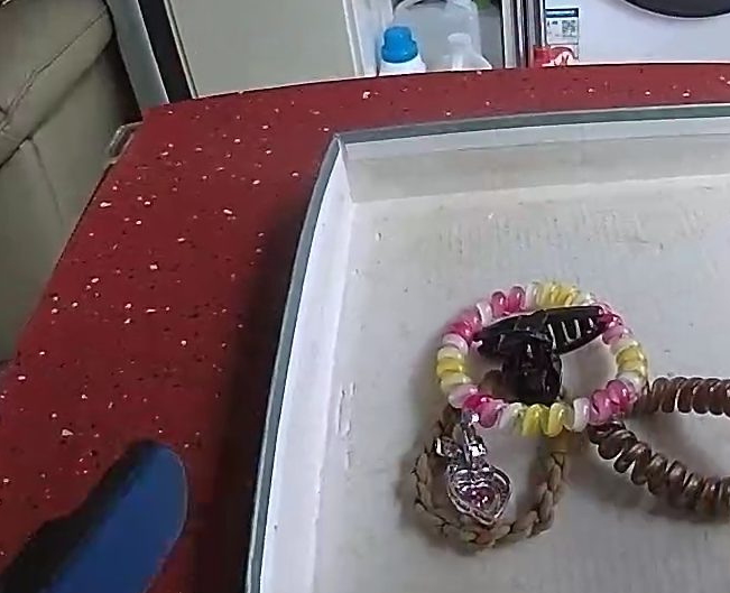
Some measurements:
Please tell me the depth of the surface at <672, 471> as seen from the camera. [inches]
6.8 in

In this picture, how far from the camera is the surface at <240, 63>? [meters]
0.951 m

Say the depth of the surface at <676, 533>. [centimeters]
17.1 cm

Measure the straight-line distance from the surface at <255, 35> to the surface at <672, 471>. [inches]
34.8 in

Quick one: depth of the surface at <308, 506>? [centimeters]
20.0 cm

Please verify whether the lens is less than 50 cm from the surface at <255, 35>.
No

